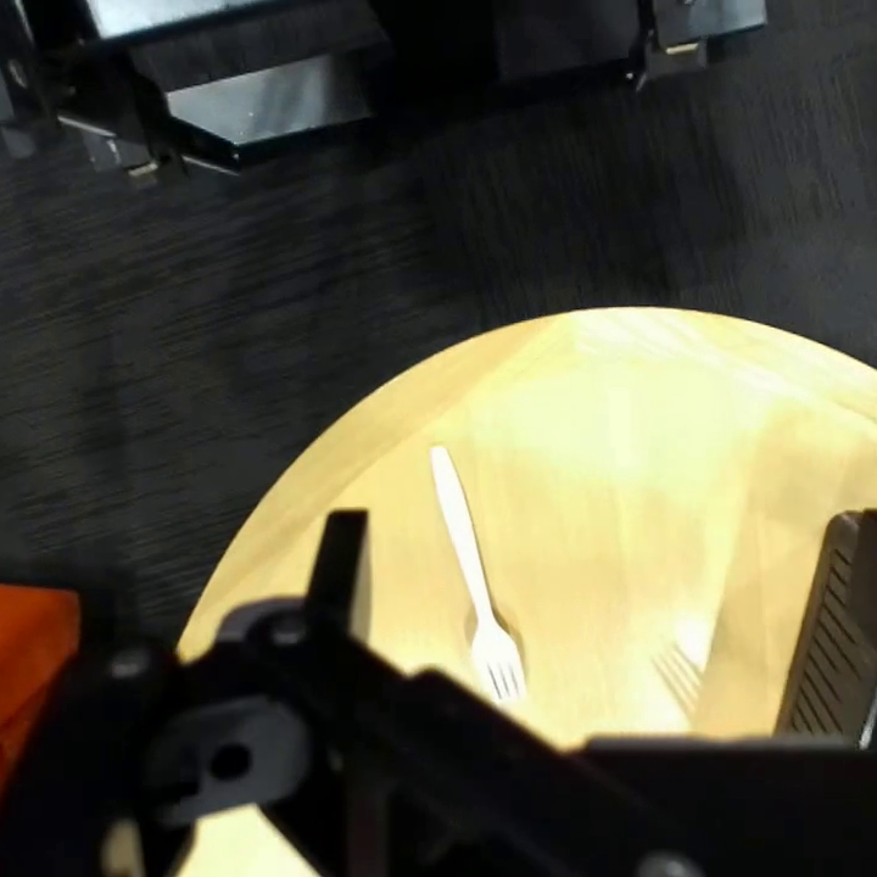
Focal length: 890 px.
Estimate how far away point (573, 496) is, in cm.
51.0
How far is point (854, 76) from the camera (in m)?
1.038
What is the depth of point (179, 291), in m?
1.080
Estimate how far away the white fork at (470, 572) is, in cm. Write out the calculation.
Physical size ≈ 16.1 cm
Edges: (432, 448), (510, 702)
Size in pixels = √((510 − 432)² + (702 − 448)²) = 266 px
Distance from the camera = focal length × physical size ÷ size in pixels = 890 × 16.1 ÷ 266 = 53.9 cm
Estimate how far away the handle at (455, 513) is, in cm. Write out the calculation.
Physical size ≈ 10.8 cm
Edges: (437, 445), (485, 622)
Size in pixels = √((485 − 437)² + (622 − 445)²) = 183 px
Distance from the camera = focal length × physical size ÷ size in pixels = 890 × 10.8 ÷ 183 = 52.5 cm
